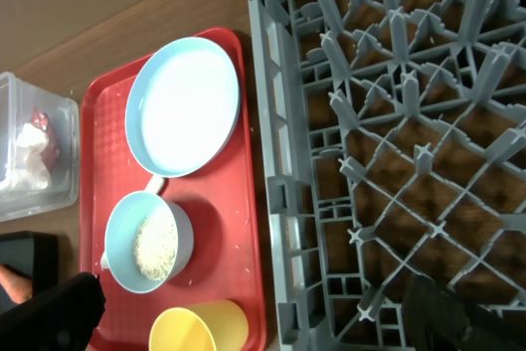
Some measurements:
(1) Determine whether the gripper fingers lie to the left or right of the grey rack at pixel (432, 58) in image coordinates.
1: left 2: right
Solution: 1
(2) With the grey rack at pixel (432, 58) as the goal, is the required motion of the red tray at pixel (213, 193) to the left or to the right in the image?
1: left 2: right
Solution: 2
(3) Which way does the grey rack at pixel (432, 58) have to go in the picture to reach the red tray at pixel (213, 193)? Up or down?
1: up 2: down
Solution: 2
